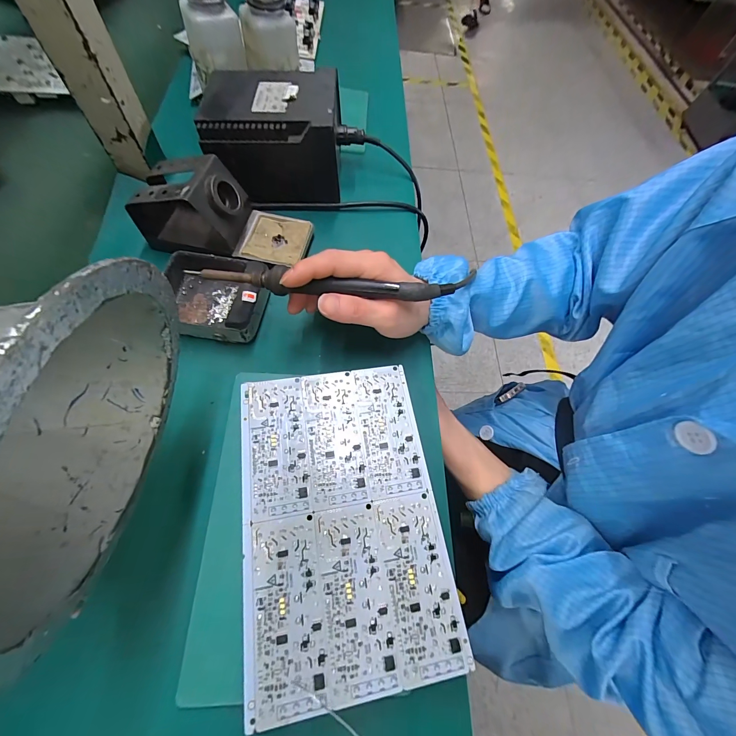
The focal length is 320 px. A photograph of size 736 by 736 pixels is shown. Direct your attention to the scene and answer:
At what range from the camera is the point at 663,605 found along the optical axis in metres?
0.22

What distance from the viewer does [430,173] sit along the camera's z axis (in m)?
1.55

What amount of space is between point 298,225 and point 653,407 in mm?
359

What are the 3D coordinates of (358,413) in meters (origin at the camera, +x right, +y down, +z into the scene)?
(-0.008, 0.037, 0.263)

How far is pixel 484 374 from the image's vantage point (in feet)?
3.61

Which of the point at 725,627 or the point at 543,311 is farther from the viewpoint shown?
the point at 543,311

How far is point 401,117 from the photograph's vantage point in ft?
3.19

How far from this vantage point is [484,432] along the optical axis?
436 mm

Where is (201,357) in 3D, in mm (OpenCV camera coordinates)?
(-153, -10, 297)

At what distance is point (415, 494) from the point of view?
0.787ft

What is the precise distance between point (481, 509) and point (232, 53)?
563mm

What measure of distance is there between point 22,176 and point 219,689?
56.5 centimetres

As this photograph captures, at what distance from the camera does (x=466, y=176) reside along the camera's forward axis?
1556 mm

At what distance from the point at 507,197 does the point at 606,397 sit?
1.54 metres

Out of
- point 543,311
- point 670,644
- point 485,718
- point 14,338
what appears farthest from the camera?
point 485,718

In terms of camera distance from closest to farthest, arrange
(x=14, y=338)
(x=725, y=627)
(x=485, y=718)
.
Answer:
(x=14, y=338) → (x=725, y=627) → (x=485, y=718)

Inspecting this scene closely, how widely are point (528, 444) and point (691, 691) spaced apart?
0.23 m

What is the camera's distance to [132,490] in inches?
8.35

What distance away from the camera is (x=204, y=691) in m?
0.20

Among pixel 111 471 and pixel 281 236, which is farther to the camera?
pixel 281 236

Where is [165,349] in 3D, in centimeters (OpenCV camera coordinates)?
(-13.2, -1.2, 21.1)

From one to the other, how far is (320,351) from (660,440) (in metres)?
0.27

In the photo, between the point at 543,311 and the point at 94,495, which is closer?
the point at 94,495
